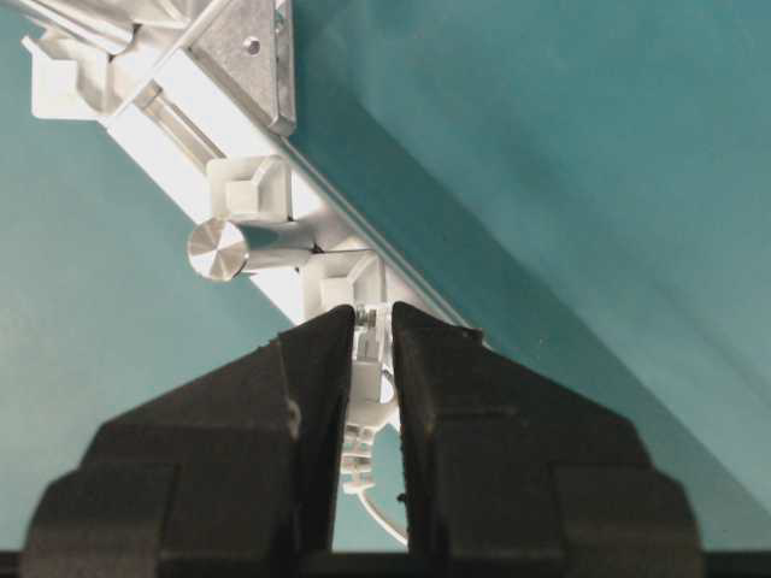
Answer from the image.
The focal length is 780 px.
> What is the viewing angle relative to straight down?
9°.
